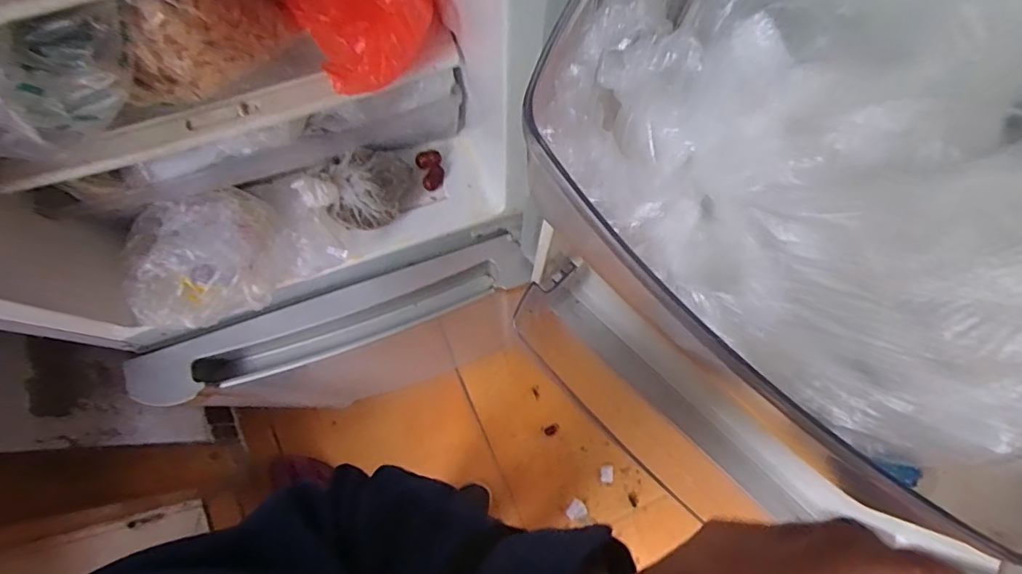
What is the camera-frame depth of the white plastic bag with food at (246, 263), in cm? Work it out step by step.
Opposite edges: (124, 281), (341, 231)
Actual span across the line of sight: about 24.6 cm
Apparent span = sqrt((341 - 124)^2 + (281 - 231)^2) = 223 px
Focal length: about 530 px
Depth = focal length * actual span / apparent span = 530 * 24.6 / 223 = 58.5 cm
